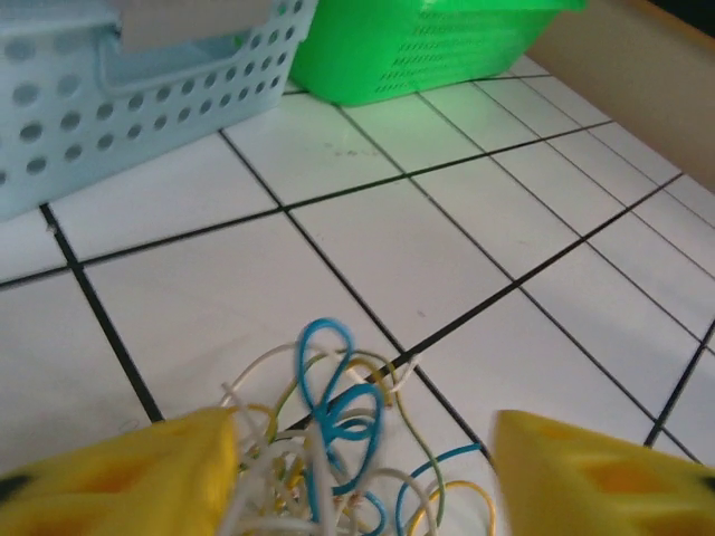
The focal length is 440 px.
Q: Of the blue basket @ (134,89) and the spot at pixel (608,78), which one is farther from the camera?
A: the spot at pixel (608,78)
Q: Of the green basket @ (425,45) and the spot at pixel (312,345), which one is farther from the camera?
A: the green basket @ (425,45)
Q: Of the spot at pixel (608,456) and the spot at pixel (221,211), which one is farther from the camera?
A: the spot at pixel (221,211)
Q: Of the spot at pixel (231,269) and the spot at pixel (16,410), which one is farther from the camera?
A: the spot at pixel (231,269)
